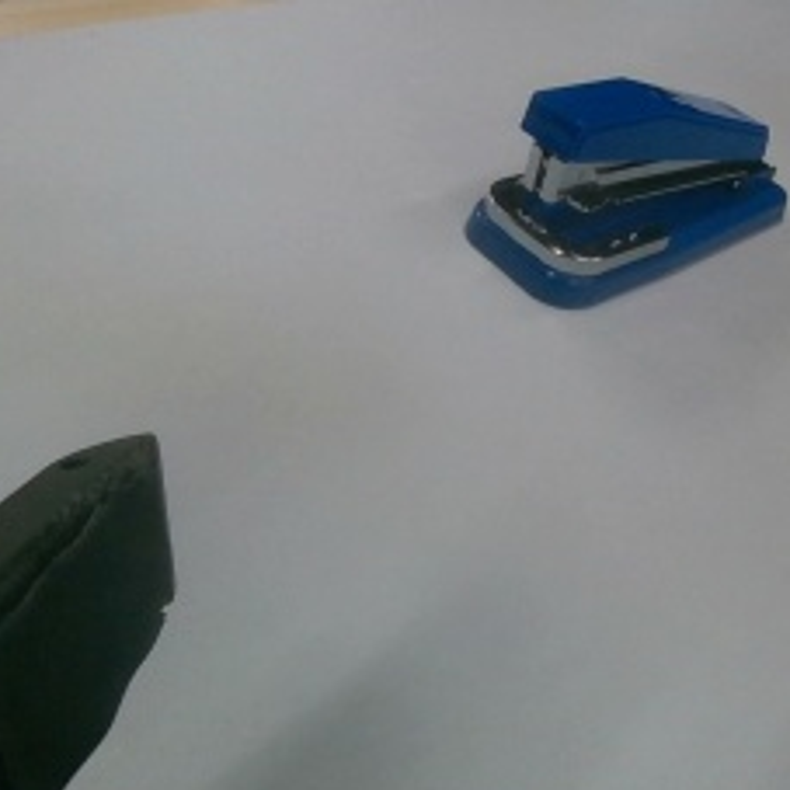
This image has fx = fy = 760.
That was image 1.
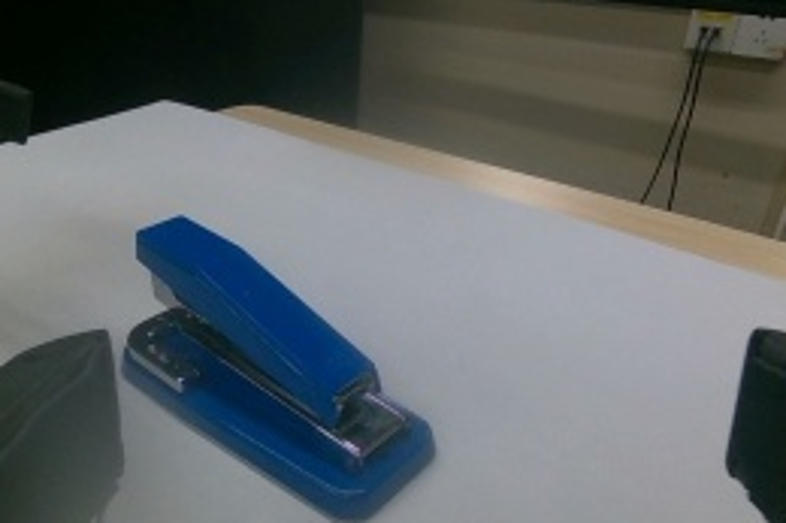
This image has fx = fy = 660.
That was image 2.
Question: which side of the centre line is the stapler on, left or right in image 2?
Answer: Left.

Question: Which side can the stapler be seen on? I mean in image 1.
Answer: Right.

